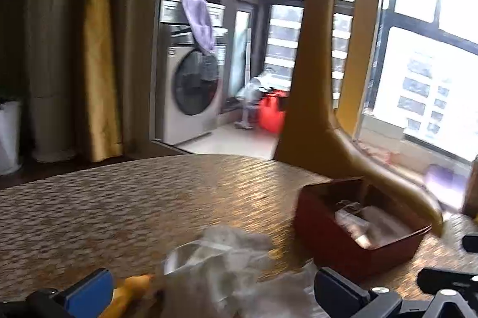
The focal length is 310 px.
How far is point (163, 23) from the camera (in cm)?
157.4
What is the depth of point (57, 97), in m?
1.489
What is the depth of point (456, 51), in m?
1.691
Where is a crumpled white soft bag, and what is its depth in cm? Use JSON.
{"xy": [209, 286], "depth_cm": 32.0}
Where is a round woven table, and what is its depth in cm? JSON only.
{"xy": [49, 219], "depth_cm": 46.7}
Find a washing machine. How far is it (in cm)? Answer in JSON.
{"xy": [190, 84], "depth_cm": 195.6}
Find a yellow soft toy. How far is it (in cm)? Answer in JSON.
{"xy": [123, 300], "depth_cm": 32.5}
